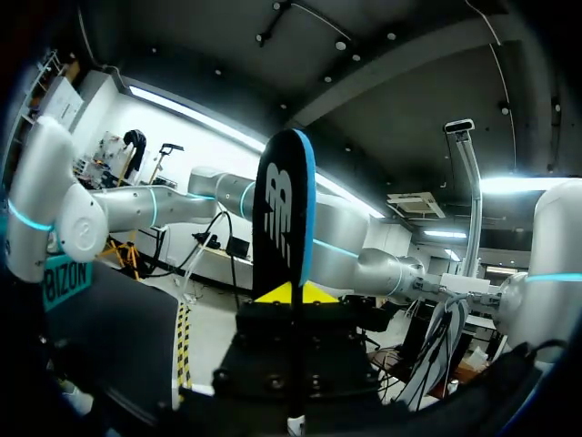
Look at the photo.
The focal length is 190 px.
true distance the point at (x=234, y=327) to the point at (x=383, y=152): 3.59m
point-to-point distance the point at (x=275, y=100)–the point at (x=387, y=133): 1.89m
farther from camera (the point at (x=282, y=83) vs the point at (x=383, y=152)): the point at (x=383, y=152)
sensor-to-point at (x=387, y=133) distance: 2.59m
range to the point at (x=275, y=100): 2.76m
